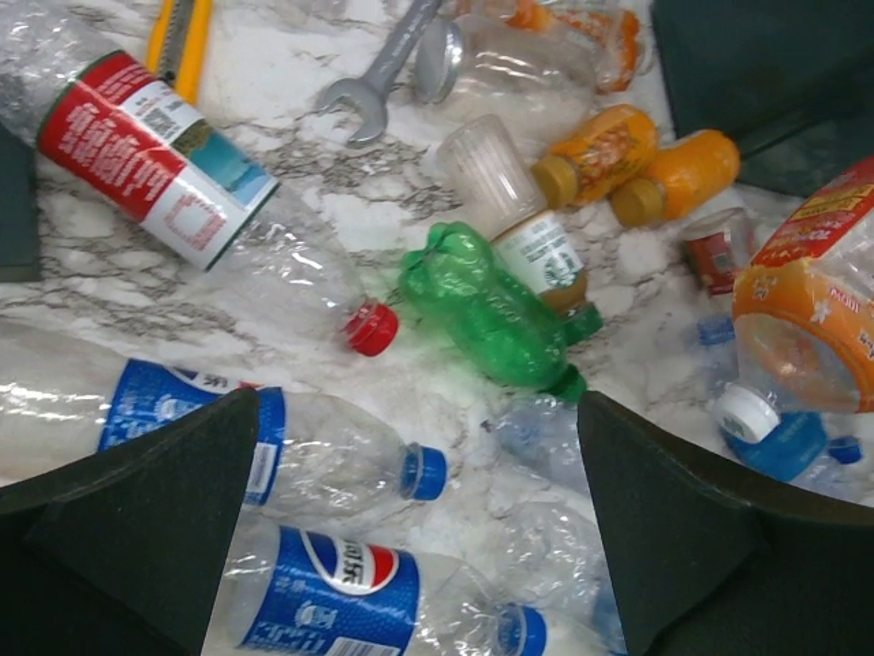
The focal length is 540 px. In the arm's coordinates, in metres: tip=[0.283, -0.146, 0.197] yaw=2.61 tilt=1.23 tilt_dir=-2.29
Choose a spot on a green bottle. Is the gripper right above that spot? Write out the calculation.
Green bottle: at (454, 280)
Going straight down, the gripper lands at: (304, 444)
Offset right in the image ≈ 0.079 m
Offset up in the image ≈ 0.098 m
Image right, in the arm's axes = (cos(yaw), sin(yaw)) = (cos(2.61), sin(2.61)) = (-0.862, 0.507)
Image up, in the arm's axes = (-sin(yaw), cos(yaw)) = (-0.507, -0.862)
Move = offset right · image right + offset up · image up = 0.079 · (-0.862, 0.507) + 0.098 · (-0.507, -0.862) = (-0.118, -0.044) m
New position = tip + move = (0.283, -0.146) + (-0.118, -0.044) = (0.165, -0.190) m
Length of the move = √((-0.118)² + (-0.044)²) = 0.126 m
Lined up (within 0.02 m)? 0.126 ≥ 0.02, so no
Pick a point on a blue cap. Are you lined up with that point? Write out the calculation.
Blue cap: at (426, 468)
Going straight down, the gripper lands at: (304, 444)
Offset right in the image ≈ 0.072 m
Offset up in the image ≈ -0.008 m
Image right, in the arm's axes = (cos(yaw), sin(yaw)) = (cos(2.61), sin(2.61)) = (-0.862, 0.507)
Image up, in the arm's axes = (-sin(yaw), cos(yaw)) = (-0.507, -0.862)
Move = offset right · image right + offset up · image up = 0.072 · (-0.862, 0.507) + (-0.008) · (-0.507, -0.862) = (-0.058, 0.043) m
New position = tip + move = (0.283, -0.146) + (-0.058, 0.043) = (0.225, -0.103) m
Length of the move = √((-0.058)² + 0.043²) = 0.072 m
Lined up (within 0.02 m)? 0.072 ≥ 0.02, so no
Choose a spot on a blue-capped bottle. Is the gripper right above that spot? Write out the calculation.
Blue-capped bottle: at (307, 593)
Going straight down, the gripper lands at: (304, 444)
Offset right in the image ≈ 0.007 m
Offset up in the image ≈ -0.065 m
Image right, in the arm's axes = (cos(yaw), sin(yaw)) = (cos(2.61), sin(2.61)) = (-0.862, 0.507)
Image up, in the arm's axes = (-sin(yaw), cos(yaw)) = (-0.507, -0.862)
Move = offset right · image right + offset up · image up = 0.007 · (-0.862, 0.507) + (-0.065) · (-0.507, -0.862) = (0.027, 0.060) m
New position = tip + move = (0.283, -0.146) + (0.027, 0.060) = (0.310, -0.086) m
Length of the move = √(0.027² + 0.060²) = 0.066 m
Lined up (within 0.02 m)? 0.066 ≥ 0.02, so no
